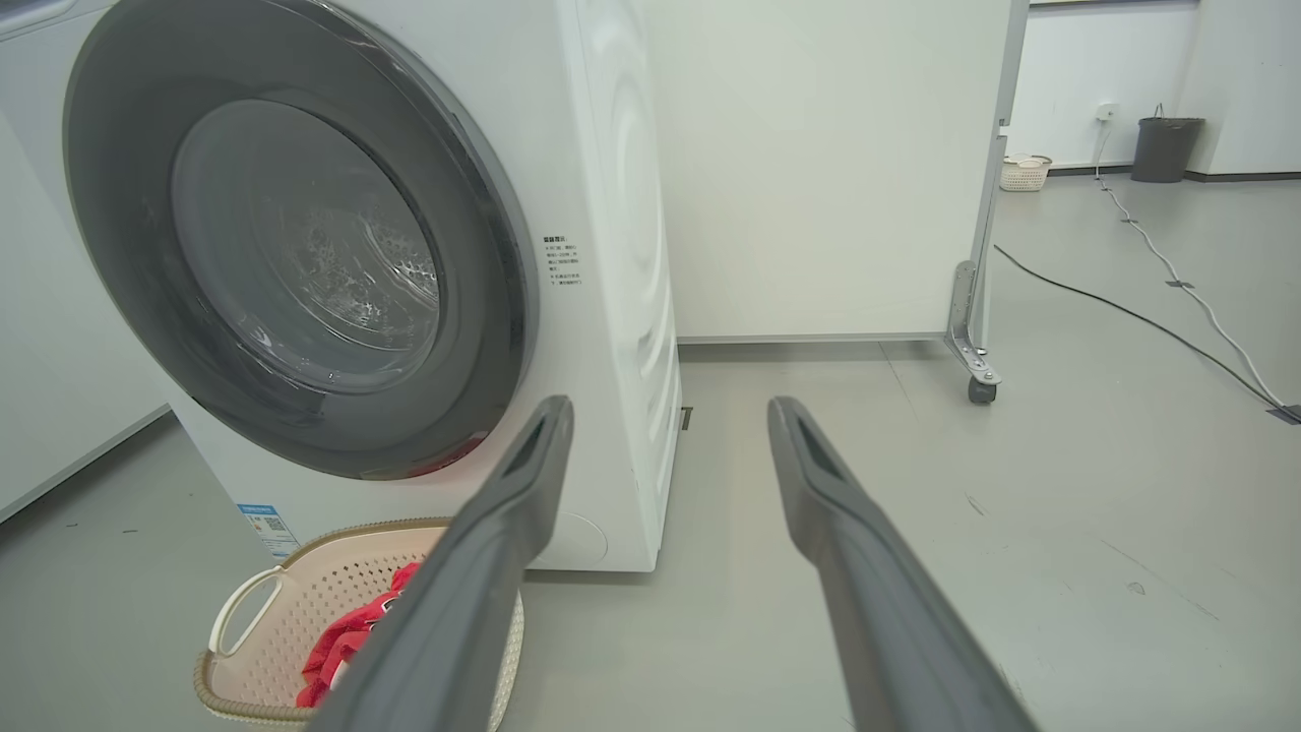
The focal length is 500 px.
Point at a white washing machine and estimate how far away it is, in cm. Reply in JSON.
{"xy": [363, 169], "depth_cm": 43.7}
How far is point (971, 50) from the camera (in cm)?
78.7
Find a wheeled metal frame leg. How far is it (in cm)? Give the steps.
Location: (982, 387)
Endpoints: (955, 275), (981, 403)
Size in the image = sqrt((981 - 955)**2 + (403 - 275)**2) = 131 px
Real size ~ 26.9 cm
Distance from the camera = focal length * real size / size in the image = 500 * 26.9 / 131 = 102.7 cm
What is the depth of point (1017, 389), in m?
0.974
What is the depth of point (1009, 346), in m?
1.128
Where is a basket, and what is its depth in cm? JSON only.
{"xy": [336, 572], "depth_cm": 63.6}
